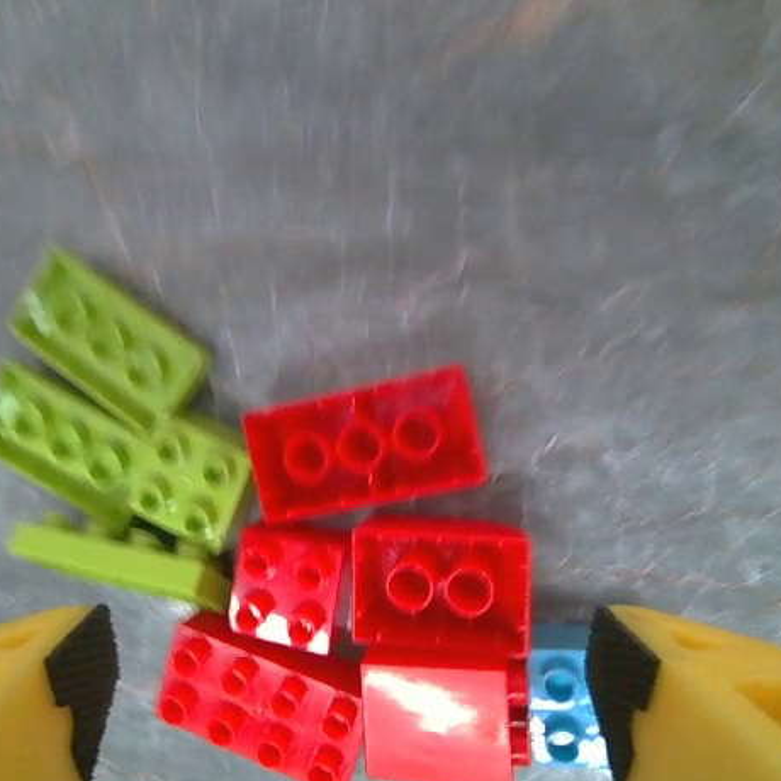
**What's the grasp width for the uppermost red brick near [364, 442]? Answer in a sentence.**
Width-wise, the uppermost red brick near [364, 442] comes in at 3.3 cm.

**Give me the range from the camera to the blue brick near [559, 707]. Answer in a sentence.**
The estimated depth of the blue brick near [559, 707] from the camera is 17.1 cm.

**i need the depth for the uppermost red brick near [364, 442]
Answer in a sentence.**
The camera sees the uppermost red brick near [364, 442] at a depth of 18.6 cm.

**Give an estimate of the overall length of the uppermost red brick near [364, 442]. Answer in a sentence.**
At its longest, the uppermost red brick near [364, 442] measures roughly 6.4 cm.

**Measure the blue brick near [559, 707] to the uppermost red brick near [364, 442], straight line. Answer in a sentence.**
Between the blue brick near [559, 707] and the uppermost red brick near [364, 442], the distance is 8.6 cm.

